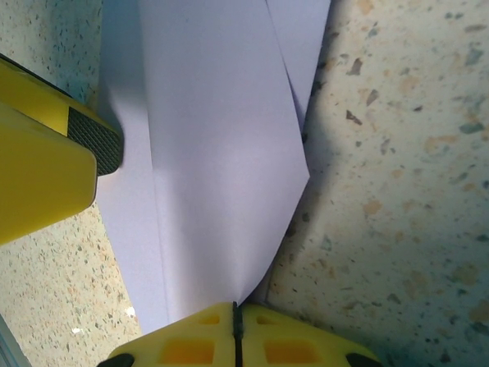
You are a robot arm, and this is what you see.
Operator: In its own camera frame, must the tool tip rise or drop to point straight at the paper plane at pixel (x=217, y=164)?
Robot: up
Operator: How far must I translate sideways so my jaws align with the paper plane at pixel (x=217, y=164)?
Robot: left: 0.006 meters
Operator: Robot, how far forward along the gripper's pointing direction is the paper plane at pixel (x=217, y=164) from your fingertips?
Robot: 0.016 meters
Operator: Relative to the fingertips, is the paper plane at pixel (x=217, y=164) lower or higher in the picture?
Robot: higher
